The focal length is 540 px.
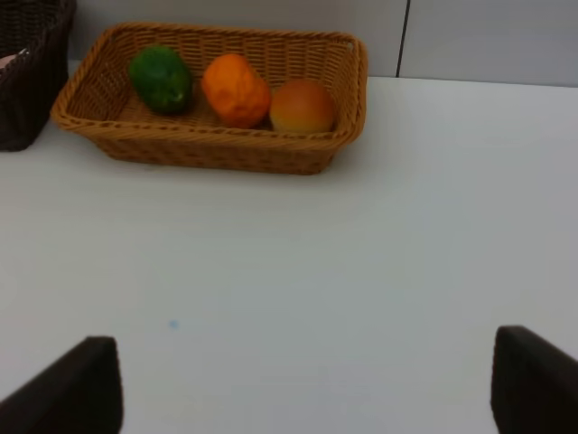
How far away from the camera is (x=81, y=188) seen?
496 millimetres

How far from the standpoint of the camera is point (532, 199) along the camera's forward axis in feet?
1.55

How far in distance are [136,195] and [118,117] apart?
116mm

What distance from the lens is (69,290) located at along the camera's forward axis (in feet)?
1.37

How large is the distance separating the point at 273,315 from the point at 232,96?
0.703 feet

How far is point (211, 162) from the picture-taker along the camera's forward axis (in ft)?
1.64

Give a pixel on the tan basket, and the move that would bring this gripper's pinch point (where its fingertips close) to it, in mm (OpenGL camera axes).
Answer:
[208,150], offset (-75, 93, -363)

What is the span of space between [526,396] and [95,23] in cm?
63.2

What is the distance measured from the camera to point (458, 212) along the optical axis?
464mm

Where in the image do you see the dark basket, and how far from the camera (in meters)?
[32,89], 0.516 meters

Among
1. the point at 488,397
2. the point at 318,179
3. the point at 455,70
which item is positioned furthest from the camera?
the point at 455,70

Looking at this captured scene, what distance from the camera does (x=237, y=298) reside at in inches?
16.05

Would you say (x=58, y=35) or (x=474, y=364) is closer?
(x=474, y=364)

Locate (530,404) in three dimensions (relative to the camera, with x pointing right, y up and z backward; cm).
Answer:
(4.8, -3.6, -10.8)

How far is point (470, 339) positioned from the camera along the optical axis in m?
0.38

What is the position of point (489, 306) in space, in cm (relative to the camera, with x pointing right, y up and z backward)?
(14.7, -6.2, -39.8)

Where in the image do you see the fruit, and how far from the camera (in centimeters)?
(161,78), 53.3 centimeters

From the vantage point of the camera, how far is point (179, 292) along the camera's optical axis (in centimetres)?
41.3

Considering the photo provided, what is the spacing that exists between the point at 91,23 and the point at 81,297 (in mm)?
356

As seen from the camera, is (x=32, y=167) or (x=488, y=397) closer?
(x=488, y=397)
